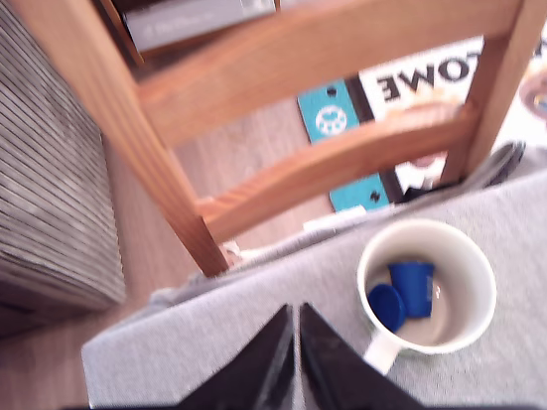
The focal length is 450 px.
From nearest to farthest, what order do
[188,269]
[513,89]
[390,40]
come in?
[390,40] < [513,89] < [188,269]

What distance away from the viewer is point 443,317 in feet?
1.05

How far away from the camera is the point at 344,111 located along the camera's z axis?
103.3 centimetres

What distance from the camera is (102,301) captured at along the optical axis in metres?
0.89

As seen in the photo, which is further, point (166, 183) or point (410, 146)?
point (410, 146)

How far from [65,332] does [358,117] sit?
0.78 m

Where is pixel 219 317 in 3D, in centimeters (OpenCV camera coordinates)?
(-4.1, 8.6, 34.2)

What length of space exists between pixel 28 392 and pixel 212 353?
767mm

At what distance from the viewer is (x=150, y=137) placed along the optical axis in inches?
11.42

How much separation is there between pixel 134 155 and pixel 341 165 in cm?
18.2

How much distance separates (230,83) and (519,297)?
0.26m

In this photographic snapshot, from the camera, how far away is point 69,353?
91.6cm

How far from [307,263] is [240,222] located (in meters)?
0.08

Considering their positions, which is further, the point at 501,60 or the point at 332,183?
the point at 332,183

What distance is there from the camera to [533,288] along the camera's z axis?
333 mm

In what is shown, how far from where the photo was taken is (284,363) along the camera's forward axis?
0.344 feet

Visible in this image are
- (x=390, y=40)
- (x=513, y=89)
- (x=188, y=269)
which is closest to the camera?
(x=390, y=40)

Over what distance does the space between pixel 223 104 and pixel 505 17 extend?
7.63 inches

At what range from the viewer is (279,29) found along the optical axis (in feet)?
0.89

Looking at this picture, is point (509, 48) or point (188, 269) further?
point (188, 269)

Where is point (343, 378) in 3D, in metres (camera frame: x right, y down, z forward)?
(0.014, 0.034, 0.087)

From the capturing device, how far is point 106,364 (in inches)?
13.28

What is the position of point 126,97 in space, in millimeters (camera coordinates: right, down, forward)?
(-84, -62, 260)
